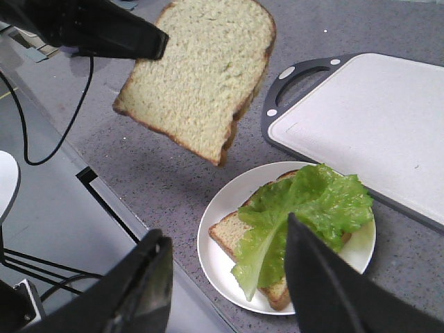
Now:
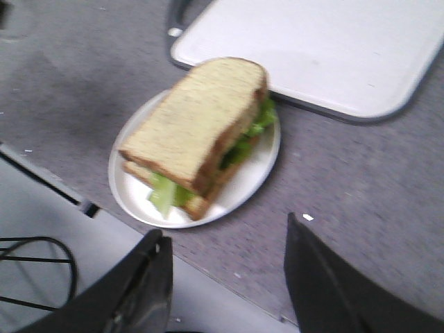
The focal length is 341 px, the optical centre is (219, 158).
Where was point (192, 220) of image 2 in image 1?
[272, 308]
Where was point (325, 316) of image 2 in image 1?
on the gripper
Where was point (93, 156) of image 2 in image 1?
[181, 214]
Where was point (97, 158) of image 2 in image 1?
[185, 216]
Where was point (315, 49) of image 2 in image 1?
[420, 155]
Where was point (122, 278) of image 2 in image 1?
on the gripper
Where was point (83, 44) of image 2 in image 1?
hidden
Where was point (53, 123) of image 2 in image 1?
[150, 175]
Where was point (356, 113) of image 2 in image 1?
out of view
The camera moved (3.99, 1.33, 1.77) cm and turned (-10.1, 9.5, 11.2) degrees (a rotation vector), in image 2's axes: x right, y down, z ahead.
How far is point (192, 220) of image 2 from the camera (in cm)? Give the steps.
Match in image 1: (272, 308)
Lens distortion: small
Corrected for the turn = (272, 308) rotated by (10.1, -9.5, -11.2) degrees = (234, 232)
Disparity in x = 234 - 192 = 42 px
Pixels from centre = 234 - 219 = 15 px
Depth = (focal length * move right - pixels from centre * move ahead) / disparity = (341 * 3.99 - 15 * 1.77) / 42 = (1360.59 - 26.55) / 42 = 1334.04 / 42 = 31.8 cm
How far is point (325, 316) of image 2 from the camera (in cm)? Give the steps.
Match in image 1: it moves with the camera, so can't triangulate
Estimated depth ≈ 6.6 cm
